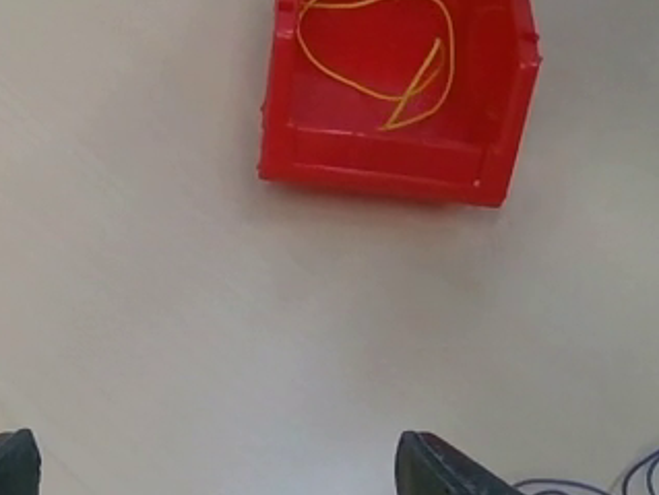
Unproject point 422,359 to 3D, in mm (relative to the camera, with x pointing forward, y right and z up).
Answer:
(381, 43, -53)

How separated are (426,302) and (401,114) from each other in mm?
115

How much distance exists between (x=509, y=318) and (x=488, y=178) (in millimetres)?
68

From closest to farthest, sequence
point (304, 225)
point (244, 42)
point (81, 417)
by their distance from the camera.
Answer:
point (81, 417) < point (304, 225) < point (244, 42)

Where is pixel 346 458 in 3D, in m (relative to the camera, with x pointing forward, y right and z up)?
(0.348, 0.007, -0.093)

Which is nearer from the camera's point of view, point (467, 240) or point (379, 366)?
point (379, 366)

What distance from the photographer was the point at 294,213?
0.416 m

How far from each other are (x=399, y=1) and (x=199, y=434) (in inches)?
11.44

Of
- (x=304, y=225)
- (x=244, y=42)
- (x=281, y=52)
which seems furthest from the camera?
(x=244, y=42)

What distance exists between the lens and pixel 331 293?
39.3cm

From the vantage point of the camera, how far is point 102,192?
0.405m

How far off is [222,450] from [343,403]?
6.0 centimetres

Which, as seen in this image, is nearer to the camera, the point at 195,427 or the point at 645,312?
the point at 195,427

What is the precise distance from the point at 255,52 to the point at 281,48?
0.349 feet

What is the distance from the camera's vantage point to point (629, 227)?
44.4 centimetres

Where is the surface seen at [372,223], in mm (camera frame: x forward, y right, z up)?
(420, 21, 11)

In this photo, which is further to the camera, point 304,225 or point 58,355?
point 304,225

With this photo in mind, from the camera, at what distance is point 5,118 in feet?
1.384

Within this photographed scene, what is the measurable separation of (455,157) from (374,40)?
12.1 cm

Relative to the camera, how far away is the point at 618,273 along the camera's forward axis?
427 mm

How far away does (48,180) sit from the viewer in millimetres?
405

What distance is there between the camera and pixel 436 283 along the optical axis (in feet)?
1.333

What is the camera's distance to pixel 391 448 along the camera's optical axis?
0.354 metres
